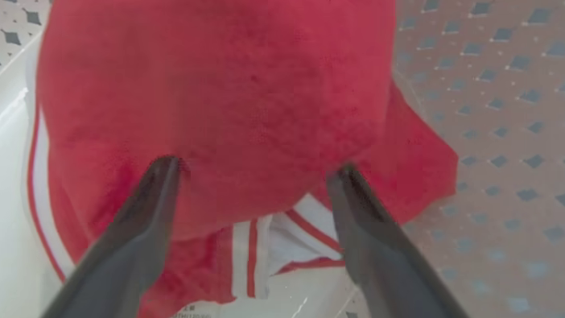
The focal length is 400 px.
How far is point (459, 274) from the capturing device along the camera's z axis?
142mm

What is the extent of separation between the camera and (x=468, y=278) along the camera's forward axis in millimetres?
138

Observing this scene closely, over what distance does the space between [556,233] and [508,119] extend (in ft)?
0.142

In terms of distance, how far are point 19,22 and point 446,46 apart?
17.5cm

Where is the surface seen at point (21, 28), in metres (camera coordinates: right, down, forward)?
(-0.112, -0.056, 0.159)

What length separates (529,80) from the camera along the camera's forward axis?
13.3 cm

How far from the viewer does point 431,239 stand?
16.1 centimetres

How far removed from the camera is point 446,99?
0.543ft

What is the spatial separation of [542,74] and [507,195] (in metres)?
0.042

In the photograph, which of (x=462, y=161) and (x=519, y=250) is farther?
(x=462, y=161)

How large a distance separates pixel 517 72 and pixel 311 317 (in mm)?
133

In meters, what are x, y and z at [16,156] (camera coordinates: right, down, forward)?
(-0.124, -0.001, 0.176)

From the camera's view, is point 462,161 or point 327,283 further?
point 327,283

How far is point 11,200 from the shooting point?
175 millimetres

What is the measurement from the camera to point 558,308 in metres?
0.107

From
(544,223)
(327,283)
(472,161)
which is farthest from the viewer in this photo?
(327,283)

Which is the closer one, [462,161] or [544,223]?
[544,223]

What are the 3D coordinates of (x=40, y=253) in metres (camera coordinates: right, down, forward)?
(-0.112, 0.044, 0.178)

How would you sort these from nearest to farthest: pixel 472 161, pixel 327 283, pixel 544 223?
pixel 544 223 < pixel 472 161 < pixel 327 283

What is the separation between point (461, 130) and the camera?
6.36 inches

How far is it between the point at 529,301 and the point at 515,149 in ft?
0.169

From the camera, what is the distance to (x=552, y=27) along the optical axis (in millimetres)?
119
